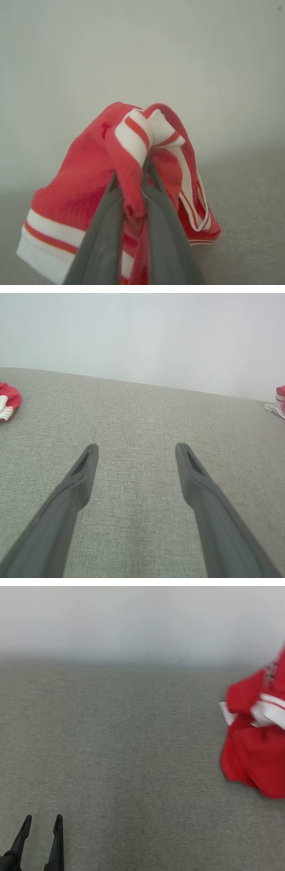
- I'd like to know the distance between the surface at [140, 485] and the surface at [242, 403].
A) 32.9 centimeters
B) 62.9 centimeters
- A
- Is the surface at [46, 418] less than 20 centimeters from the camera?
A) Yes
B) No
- B
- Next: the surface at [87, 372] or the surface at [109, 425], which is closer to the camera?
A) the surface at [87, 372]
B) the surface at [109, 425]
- B
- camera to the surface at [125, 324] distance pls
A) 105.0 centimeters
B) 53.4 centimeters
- B
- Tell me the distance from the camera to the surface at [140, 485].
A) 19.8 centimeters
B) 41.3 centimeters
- A
